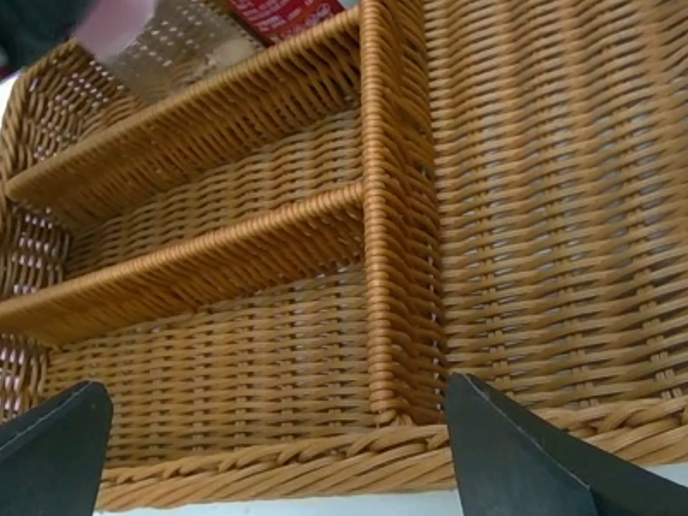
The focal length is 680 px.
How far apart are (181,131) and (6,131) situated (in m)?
0.149

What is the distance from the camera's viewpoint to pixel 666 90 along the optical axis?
0.248 m

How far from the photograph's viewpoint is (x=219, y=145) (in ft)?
1.170

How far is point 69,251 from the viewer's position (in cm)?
42.2

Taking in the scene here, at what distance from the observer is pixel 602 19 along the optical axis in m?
0.273

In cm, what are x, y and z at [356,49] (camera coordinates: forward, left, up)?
(29.5, -0.5, 8.9)

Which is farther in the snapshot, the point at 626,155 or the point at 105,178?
the point at 105,178

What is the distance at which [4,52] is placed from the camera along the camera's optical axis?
0.787 feet

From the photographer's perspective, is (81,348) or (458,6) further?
(81,348)

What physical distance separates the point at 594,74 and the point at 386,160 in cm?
9.0

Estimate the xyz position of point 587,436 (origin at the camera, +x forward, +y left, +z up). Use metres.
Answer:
(0.170, -0.061, -0.045)

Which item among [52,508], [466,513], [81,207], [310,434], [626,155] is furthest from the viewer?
[81,207]

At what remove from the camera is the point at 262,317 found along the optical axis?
314mm

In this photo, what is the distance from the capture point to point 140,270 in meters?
0.301

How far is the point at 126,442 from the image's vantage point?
0.328 m

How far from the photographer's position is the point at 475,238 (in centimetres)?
26.6

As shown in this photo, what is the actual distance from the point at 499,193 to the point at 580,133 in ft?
0.117

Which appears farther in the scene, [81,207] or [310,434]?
[81,207]

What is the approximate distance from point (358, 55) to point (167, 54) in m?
0.100

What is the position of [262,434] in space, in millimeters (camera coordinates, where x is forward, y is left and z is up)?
(290, 36, -77)

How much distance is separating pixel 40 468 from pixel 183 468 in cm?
13.7

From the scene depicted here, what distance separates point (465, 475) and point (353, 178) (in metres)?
0.204

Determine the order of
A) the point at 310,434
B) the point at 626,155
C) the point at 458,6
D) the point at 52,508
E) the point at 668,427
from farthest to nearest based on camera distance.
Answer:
the point at 458,6 → the point at 310,434 → the point at 626,155 → the point at 668,427 → the point at 52,508
